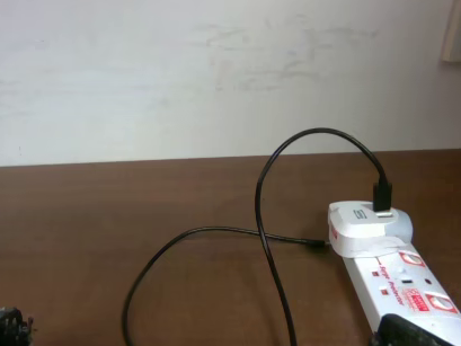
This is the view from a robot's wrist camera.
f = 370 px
Query: Does reaching the white adapter mean moving the hand left or right?
Result: Right
Query: By how much should the gripper move forward to bring its tips level with the white adapter, in cm?
Result: ~17.2 cm
